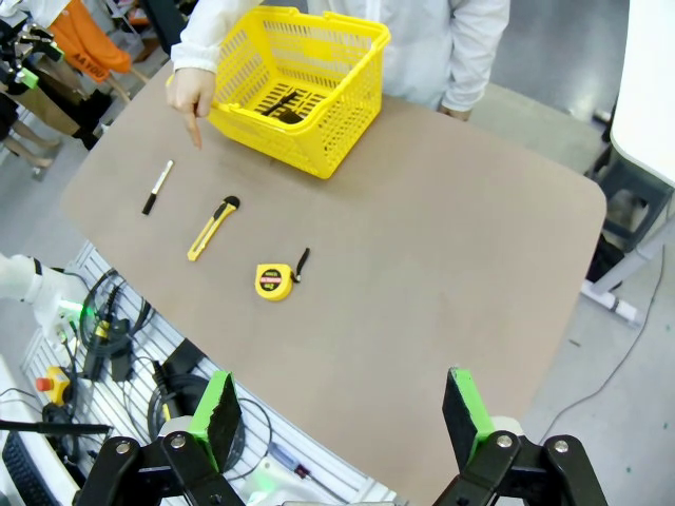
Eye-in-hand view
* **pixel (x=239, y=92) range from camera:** 743 mm.
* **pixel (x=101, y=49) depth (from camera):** 1938 mm.
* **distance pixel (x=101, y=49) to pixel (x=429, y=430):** 2797 mm.
